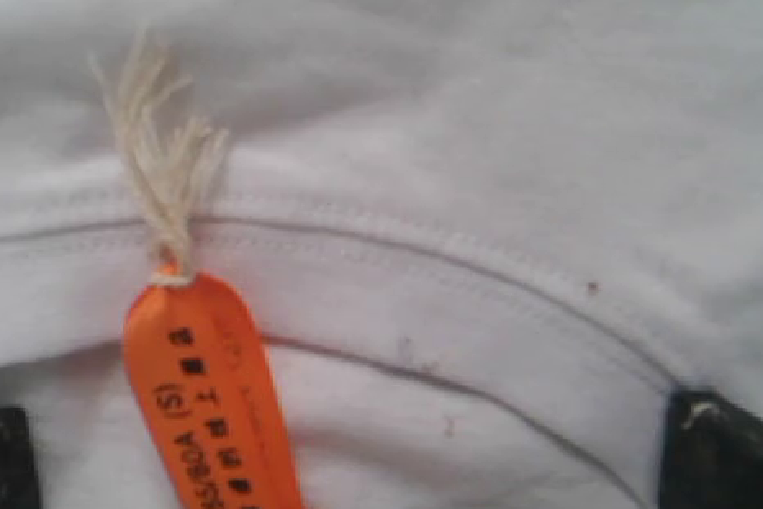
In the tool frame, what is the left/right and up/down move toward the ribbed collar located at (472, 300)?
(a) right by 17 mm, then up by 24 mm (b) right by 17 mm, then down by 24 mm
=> (a)
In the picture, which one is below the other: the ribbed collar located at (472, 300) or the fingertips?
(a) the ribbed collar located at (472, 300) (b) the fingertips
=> (b)
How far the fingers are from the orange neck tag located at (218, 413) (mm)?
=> 23 mm
